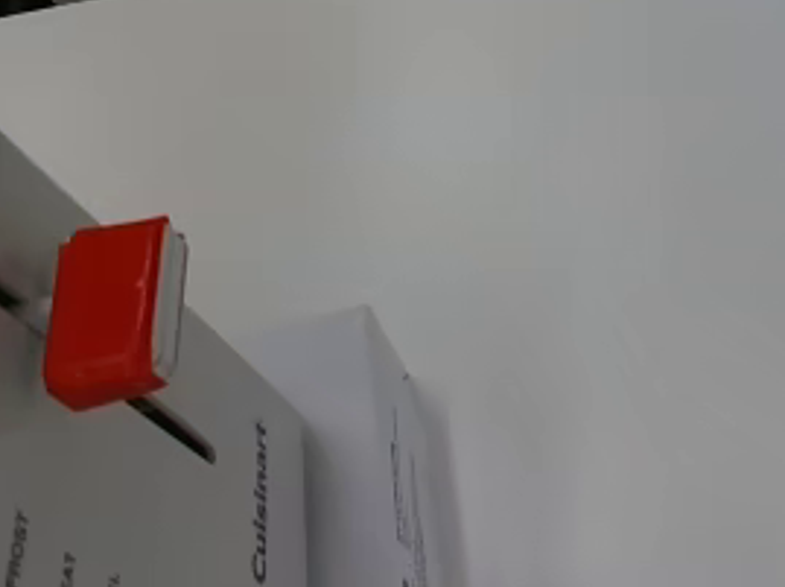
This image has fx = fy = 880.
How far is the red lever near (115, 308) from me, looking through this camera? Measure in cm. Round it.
about 15 centimeters
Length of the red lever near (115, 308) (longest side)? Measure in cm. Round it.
about 3 centimeters
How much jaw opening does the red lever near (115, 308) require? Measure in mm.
about 21 millimeters
